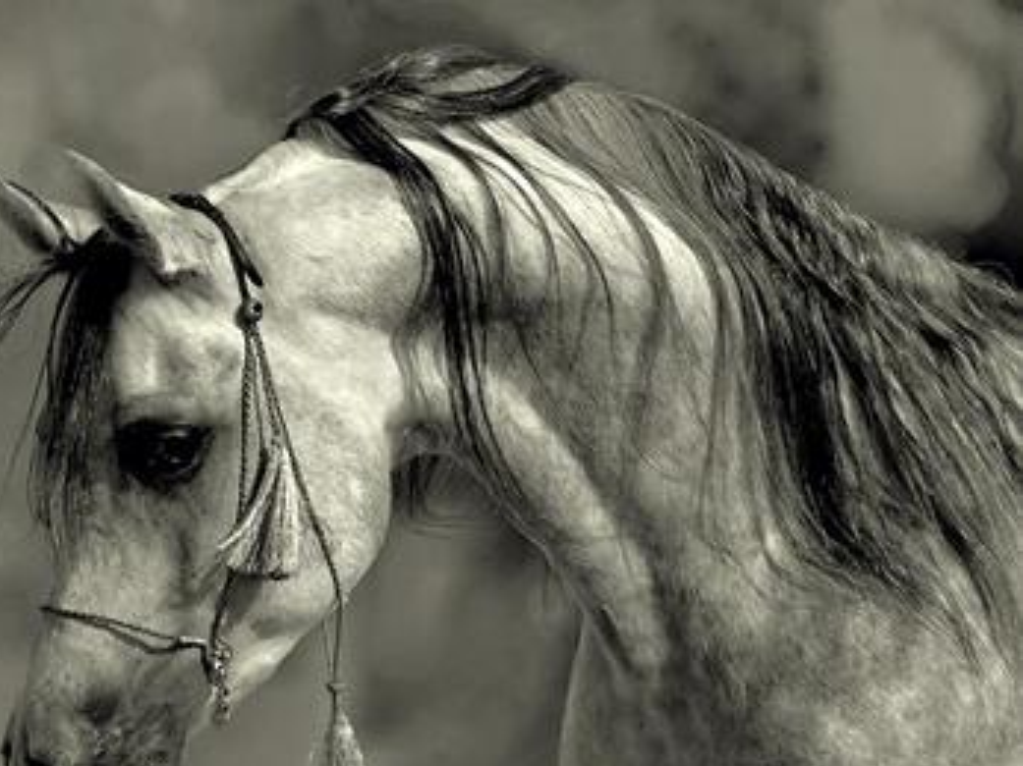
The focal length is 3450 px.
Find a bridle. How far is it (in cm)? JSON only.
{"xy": [260, 419], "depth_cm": 279.2}
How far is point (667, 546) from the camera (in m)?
2.893
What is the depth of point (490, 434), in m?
2.877
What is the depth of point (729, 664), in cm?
288.1
